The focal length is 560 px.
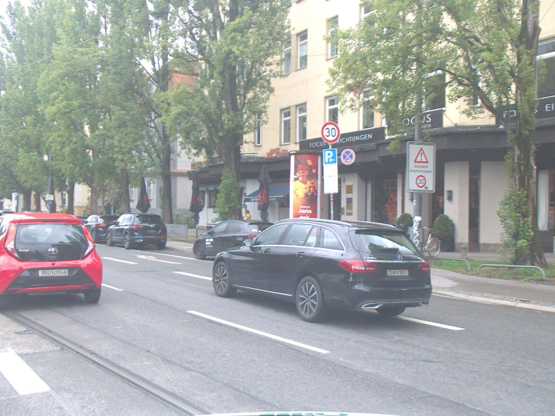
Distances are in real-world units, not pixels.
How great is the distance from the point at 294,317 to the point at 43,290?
3768 millimetres

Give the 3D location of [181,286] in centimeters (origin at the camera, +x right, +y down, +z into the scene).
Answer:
(-207, 160, 1202)

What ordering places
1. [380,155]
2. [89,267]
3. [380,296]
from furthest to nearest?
[380,155] → [89,267] → [380,296]

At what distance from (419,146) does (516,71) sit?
381cm

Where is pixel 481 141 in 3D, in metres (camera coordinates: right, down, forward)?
(7.90, -2.44, 21.67)

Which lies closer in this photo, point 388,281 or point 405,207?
point 388,281

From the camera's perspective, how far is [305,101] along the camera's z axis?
34318 millimetres

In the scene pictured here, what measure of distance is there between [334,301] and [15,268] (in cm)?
460

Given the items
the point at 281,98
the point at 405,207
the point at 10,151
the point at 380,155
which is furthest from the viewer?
the point at 10,151

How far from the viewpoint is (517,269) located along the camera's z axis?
1526cm

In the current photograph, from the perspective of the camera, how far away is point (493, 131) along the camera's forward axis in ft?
70.3

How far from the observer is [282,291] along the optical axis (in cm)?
897

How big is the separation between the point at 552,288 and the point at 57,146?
43.3m

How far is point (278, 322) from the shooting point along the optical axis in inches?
319

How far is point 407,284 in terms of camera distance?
738 cm

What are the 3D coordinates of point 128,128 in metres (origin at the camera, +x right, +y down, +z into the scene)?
(-9.82, -5.01, 36.79)

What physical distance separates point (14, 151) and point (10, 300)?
62.1 m

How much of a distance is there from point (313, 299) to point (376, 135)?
2036cm

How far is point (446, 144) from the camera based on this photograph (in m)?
22.0

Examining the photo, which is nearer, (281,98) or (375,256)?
(375,256)

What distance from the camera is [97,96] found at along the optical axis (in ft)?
141

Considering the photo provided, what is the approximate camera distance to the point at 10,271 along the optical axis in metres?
8.03

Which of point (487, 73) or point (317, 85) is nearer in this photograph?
point (487, 73)
